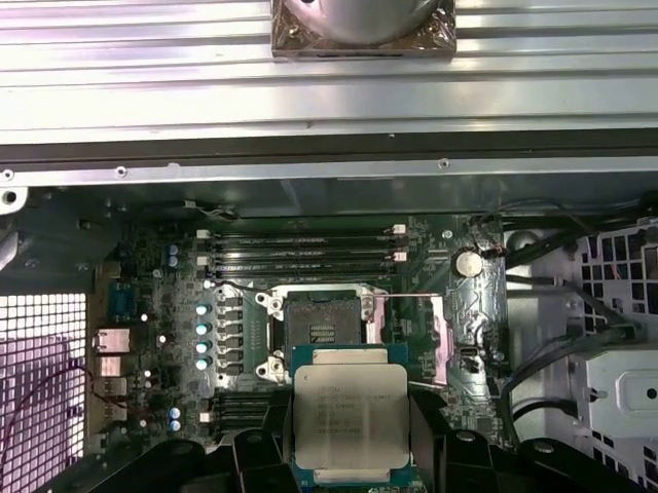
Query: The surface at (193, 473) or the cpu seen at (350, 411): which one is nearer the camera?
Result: The surface at (193, 473)
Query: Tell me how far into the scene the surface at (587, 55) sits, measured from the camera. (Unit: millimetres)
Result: 345 mm
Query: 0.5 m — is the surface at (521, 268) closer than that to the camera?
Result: Yes
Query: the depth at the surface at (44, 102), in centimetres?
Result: 35.0 cm
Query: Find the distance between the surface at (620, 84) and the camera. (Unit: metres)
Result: 0.341 m
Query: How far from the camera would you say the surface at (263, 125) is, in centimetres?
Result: 34.6 cm
